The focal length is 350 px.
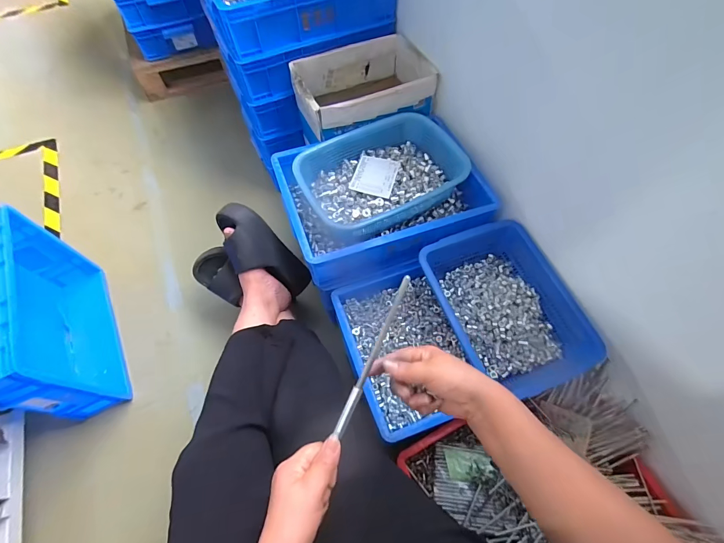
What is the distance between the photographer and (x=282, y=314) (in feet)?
2.528

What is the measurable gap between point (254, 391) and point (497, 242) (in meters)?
0.551

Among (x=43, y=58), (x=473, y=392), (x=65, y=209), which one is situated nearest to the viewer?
(x=473, y=392)

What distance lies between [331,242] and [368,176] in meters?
0.168

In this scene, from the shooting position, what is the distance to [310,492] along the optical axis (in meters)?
0.346

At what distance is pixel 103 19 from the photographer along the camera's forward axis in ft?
6.255

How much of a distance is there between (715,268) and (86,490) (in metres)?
1.186

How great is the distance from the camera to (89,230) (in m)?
1.068

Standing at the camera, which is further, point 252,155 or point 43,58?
point 43,58

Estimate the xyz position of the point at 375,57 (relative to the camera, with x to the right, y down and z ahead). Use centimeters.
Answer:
(3.5, -54.7, 89.3)

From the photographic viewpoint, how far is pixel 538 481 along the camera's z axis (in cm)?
35.2

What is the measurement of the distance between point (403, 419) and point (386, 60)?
0.867m

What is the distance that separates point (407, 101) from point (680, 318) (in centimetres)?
65.5

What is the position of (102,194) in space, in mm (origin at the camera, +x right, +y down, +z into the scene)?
(-821, -243, 1107)

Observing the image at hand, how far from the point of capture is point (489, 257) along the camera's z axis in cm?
76.4

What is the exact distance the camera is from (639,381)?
60.7cm

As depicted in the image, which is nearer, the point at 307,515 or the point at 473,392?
the point at 307,515

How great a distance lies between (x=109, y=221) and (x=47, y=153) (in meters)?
0.405

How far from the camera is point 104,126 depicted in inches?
49.30

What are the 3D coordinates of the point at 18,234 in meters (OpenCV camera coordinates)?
(-0.758, -0.083, 0.772)

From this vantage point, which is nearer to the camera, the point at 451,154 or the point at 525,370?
the point at 525,370

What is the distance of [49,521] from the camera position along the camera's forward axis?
0.710m

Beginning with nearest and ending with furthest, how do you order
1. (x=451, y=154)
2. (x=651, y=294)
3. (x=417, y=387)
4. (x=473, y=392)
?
(x=473, y=392), (x=417, y=387), (x=651, y=294), (x=451, y=154)
